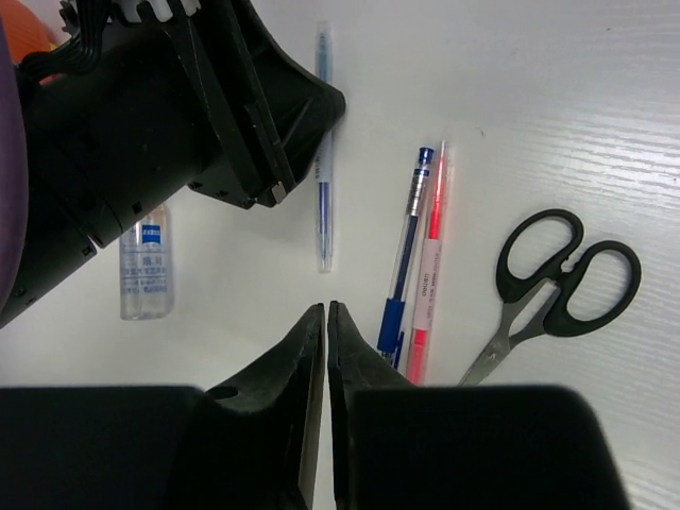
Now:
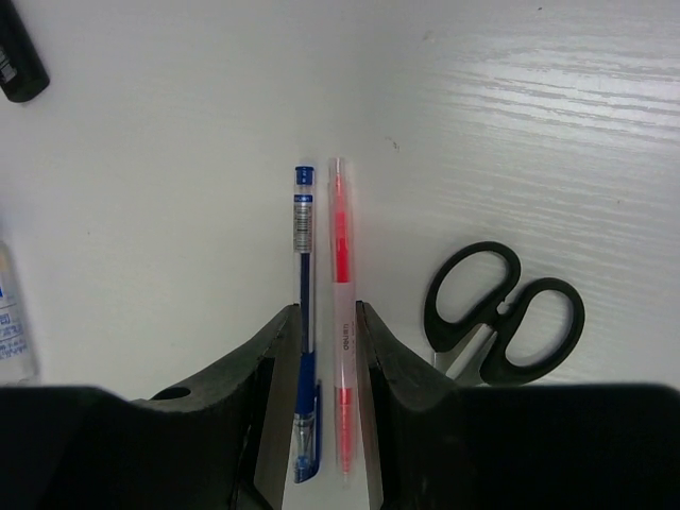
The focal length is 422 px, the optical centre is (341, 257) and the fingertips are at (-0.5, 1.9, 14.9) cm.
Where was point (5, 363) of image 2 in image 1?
[151, 297]
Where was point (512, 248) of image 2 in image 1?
[578, 214]
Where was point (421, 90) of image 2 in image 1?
[506, 91]
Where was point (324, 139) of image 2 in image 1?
[437, 127]
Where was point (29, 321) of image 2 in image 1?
[173, 267]
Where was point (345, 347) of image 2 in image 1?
[424, 294]
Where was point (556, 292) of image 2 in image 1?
[615, 252]
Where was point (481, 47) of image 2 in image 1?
[556, 59]
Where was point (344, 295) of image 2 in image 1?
[430, 250]
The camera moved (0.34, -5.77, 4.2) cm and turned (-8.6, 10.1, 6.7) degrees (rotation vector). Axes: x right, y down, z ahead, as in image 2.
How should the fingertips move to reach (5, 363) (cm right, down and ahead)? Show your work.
Same point in image 1: (151, 297)
Lens distortion: small
Corrected for the turn = (151, 297) rotated by (8.6, -10.1, -6.7) degrees = (58, 263)
Shift in y = 263 - 363 = -100 px
Pixels from centre = 263 - 257 = 6 px
Depth = (focal length * move down - pixels from centre * move ahead) / shift = (422 * (-5.77) - 6 * 4.2) / (-100) = (-2434.94 - 25.2) / (-100) = -2460.14 / (-100) = 24.6 cm
Right of the camera ≈ -19.9 cm
Down from the camera ≈ 6.3 cm
Offset = (right, down, depth) - fingertips = (-19.9, 6.3, 24.6) - (-0.5, 1.9, 14.9) = (-19.4, 4.4, 9.7) cm
Between the fingers? no
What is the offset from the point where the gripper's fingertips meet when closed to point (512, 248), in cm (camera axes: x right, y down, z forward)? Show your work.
Same point in image 1: (578, 214)
Lens distortion: small
Corrected for the turn = (578, 214) rotated by (8.6, -10.1, -6.7) degrees = (484, 132)
Shift in y = 132 - 248 = -116 px
Pixels from centre = 132 - 257 = -125 px
Depth = (focal length * move down - pixels from centre * move ahead) / shift = (422 * (-5.77) - (-125) * 4.2) / (-116) = (-2434.94 - (-525)) / (-116) = -1909.94 / (-116) = 16.5 cm
Right of the camera = (x - centre x) * depth / focal length = (512 - 341) * 16.5 / 422 = 6.7 cm
Down from the camera = (y - centre y) * depth / focal length = (248 - 257) * 16.5 / 422 = -0.4 cm
Offset = (right, down, depth) - fingertips = (6.7, -0.4, 16.5) - (-0.5, 1.9, 14.9) = (7.2, -2.3, 1.6) cm
Between the fingers? no
